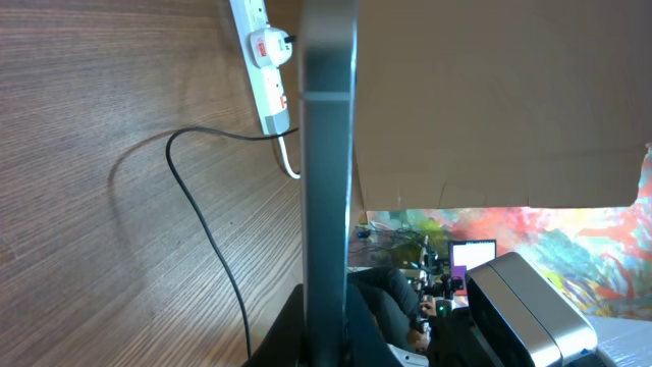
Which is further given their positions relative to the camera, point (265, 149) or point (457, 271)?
point (457, 271)

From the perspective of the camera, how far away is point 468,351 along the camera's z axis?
0.542 feet

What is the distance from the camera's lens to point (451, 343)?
0.17 meters

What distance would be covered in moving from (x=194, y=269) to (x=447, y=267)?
7.624 ft

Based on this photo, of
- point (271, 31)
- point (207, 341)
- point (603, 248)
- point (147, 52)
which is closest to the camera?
point (147, 52)

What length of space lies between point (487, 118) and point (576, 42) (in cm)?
21.5

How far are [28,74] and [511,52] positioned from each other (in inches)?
31.34

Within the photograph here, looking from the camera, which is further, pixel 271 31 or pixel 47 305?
pixel 271 31

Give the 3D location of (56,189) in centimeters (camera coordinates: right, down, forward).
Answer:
(-20.9, 0.3, 25.3)

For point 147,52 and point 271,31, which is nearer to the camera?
point 147,52

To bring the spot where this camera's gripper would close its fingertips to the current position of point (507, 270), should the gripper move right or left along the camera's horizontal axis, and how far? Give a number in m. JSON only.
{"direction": "right", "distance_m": 0.073}

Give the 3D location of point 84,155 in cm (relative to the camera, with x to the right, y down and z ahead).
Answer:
(-20.2, -2.4, 27.2)

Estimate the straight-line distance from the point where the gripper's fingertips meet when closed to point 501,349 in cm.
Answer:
10.3

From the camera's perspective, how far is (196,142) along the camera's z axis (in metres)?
0.39

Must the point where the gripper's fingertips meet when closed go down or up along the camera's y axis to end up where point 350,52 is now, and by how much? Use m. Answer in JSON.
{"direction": "up", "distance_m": 0.054}

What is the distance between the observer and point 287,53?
47.6 centimetres

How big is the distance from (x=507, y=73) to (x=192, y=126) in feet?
2.21

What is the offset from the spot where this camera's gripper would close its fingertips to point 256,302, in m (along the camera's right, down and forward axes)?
(-0.104, 0.141, 0.396)

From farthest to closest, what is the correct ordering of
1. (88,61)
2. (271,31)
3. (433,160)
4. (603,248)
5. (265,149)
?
(603,248) → (433,160) → (265,149) → (271,31) → (88,61)

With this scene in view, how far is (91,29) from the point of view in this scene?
0.28m

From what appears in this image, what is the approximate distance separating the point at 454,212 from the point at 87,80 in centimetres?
237.2

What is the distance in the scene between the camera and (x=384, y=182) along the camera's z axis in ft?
3.11

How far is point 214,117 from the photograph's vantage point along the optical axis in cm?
41.7

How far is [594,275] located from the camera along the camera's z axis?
6.882 feet

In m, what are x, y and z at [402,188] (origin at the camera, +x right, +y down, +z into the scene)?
(0.215, 0.010, 0.934)

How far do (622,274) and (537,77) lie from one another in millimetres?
2067

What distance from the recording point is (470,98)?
0.77 metres
